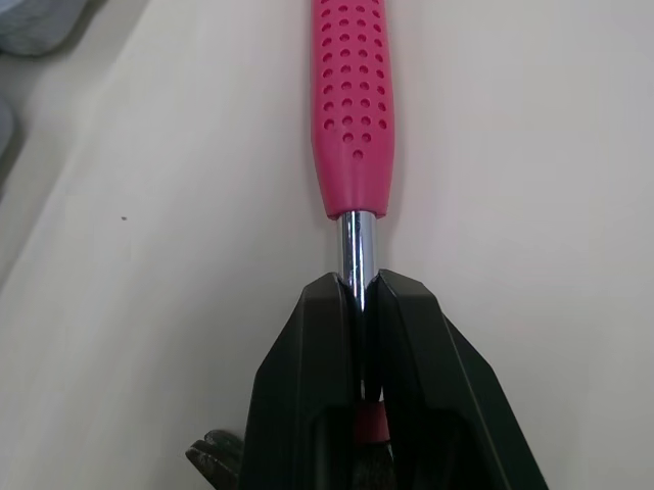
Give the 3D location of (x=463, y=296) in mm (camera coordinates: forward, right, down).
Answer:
(103, 35, 13)

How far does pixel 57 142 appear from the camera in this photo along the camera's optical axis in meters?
0.115

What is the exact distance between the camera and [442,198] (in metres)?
0.110

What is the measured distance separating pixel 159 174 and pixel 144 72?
34 millimetres

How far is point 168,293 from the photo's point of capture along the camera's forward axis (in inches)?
4.17

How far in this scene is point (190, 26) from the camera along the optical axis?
0.124 m

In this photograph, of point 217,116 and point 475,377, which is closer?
point 475,377

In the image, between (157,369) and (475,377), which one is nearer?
(475,377)

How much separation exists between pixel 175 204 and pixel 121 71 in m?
0.047

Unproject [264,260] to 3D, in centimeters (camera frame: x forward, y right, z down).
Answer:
(10.7, -1.7, 0.4)

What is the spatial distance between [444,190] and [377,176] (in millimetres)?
24

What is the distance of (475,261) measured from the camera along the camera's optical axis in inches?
4.14

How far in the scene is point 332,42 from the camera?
0.105 m

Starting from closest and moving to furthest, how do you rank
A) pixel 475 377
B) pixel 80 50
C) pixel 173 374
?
pixel 475 377
pixel 173 374
pixel 80 50

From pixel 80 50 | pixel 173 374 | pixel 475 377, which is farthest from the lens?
pixel 80 50

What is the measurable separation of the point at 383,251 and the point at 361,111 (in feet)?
0.119

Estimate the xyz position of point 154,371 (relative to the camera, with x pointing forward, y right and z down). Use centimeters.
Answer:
(10.2, -4.4, 3.2)

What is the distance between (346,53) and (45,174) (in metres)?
0.092

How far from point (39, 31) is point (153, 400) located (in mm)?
104

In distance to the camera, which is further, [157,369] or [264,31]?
[264,31]

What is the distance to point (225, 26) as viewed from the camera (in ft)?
0.407

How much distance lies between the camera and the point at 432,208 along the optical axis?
0.109 m

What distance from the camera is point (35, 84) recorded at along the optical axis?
11.9 centimetres
